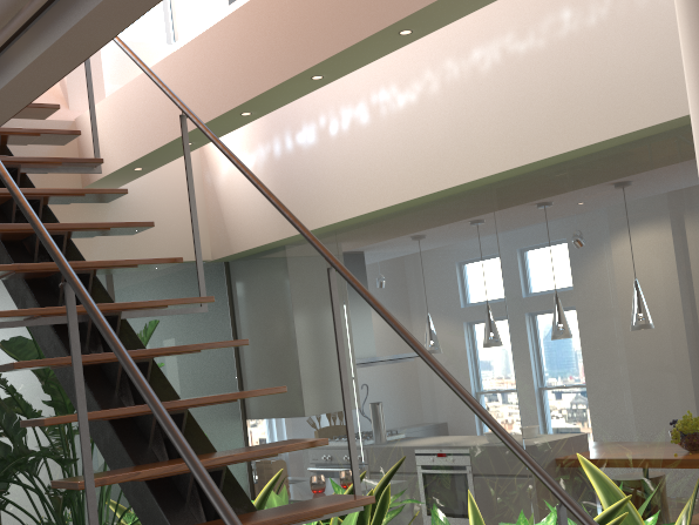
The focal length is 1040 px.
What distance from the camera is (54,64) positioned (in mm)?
2250

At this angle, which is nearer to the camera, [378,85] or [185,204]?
[378,85]

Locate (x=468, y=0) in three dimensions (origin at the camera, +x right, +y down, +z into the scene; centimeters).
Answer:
(40, -87, 347)

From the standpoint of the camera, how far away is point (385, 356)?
5222mm

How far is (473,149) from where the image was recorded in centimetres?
443

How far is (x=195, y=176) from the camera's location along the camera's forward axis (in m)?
6.34

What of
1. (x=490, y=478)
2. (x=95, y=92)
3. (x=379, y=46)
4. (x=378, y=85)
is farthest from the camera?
(x=95, y=92)

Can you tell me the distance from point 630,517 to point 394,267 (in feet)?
6.68

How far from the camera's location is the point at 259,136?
5817 mm

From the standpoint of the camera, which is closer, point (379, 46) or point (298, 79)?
point (379, 46)

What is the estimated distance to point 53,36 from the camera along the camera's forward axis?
6.94 ft

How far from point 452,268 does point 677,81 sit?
1.52m

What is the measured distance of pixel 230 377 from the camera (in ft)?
20.9

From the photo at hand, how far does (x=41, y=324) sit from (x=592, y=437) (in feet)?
7.13

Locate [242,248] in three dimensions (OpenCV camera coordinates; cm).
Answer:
(-62, -8, 603)

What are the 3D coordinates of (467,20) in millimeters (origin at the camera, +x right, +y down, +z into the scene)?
(501, -1023, 4426)

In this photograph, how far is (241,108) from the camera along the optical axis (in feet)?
14.9

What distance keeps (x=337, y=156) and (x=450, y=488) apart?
172 cm

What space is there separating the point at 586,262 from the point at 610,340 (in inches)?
12.8

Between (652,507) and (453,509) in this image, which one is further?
(453,509)

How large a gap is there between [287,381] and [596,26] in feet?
9.55

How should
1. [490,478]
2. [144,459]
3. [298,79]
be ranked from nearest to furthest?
[144,459] → [298,79] → [490,478]

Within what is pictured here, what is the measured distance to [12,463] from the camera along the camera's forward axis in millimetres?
4073
